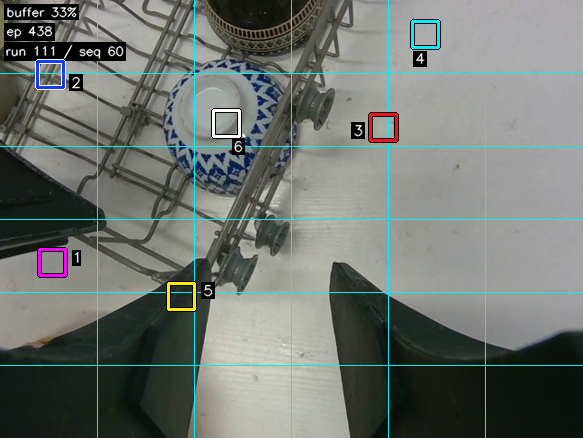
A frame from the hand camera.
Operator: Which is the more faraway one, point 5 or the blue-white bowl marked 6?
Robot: the blue-white bowl marked 6
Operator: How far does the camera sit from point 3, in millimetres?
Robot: 338 mm
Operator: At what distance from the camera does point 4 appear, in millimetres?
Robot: 341 mm
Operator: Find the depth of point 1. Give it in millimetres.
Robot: 372 mm
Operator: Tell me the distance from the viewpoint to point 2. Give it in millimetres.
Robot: 390 mm
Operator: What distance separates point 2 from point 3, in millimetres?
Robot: 335 mm
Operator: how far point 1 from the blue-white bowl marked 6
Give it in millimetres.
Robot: 229 mm
